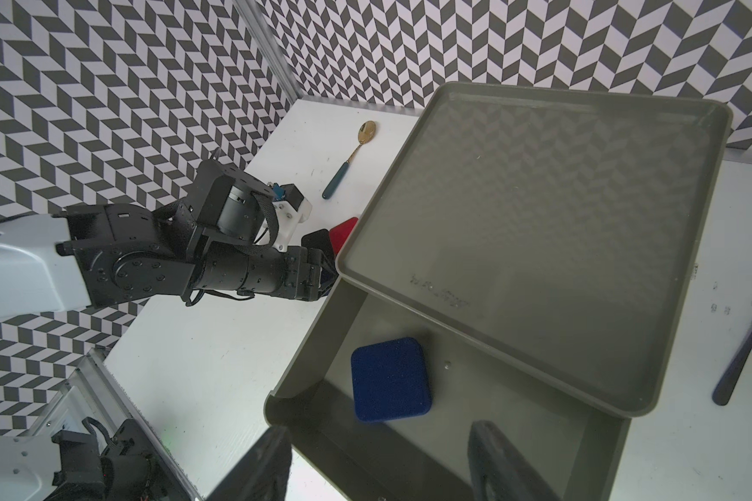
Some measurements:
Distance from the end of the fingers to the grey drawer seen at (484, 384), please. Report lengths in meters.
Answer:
0.15
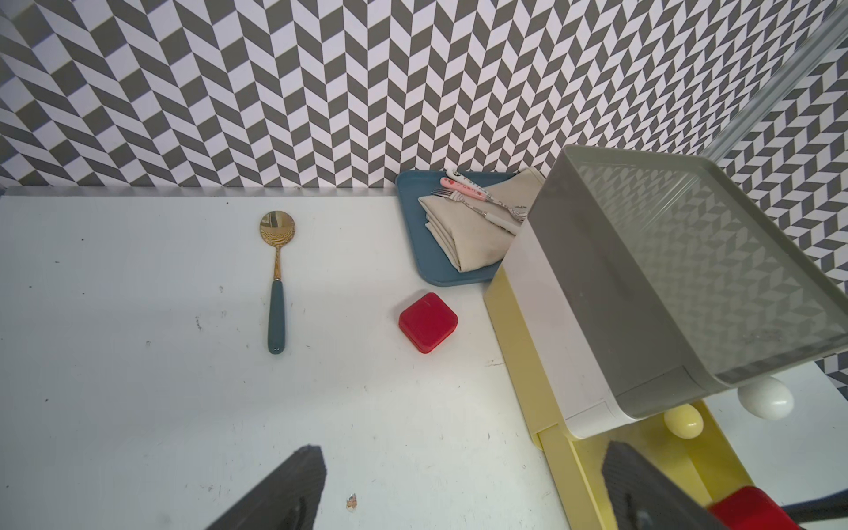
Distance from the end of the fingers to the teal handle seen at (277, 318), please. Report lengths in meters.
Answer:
0.30
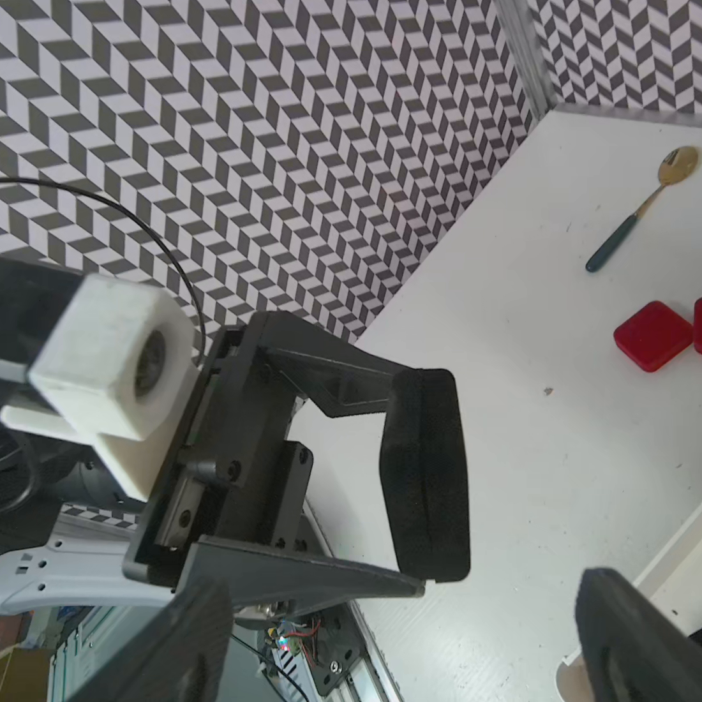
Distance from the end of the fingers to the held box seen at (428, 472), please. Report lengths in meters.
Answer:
0.05
